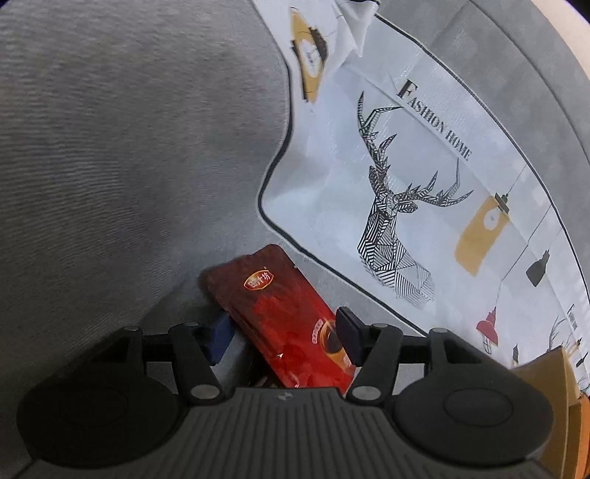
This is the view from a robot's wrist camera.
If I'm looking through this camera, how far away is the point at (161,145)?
Estimated at 7.2 centimetres.
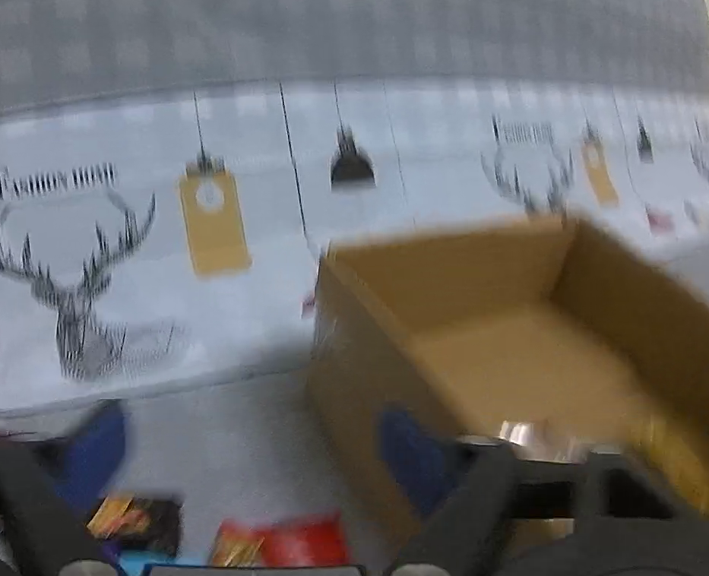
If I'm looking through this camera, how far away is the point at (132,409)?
Estimated at 41.6 centimetres.
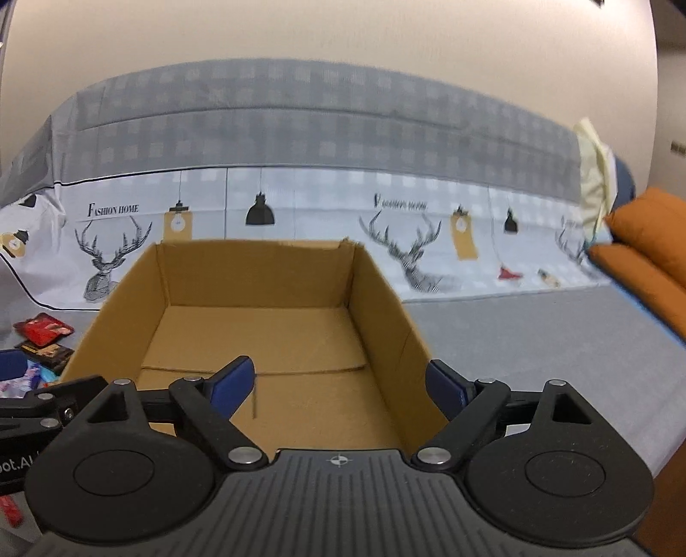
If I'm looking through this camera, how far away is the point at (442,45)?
Estimated at 67.6 centimetres.
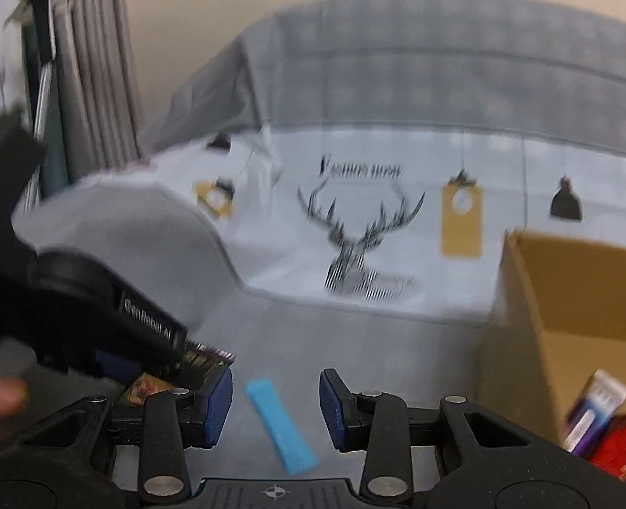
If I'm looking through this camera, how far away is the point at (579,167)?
Estimated at 46.5 centimetres.
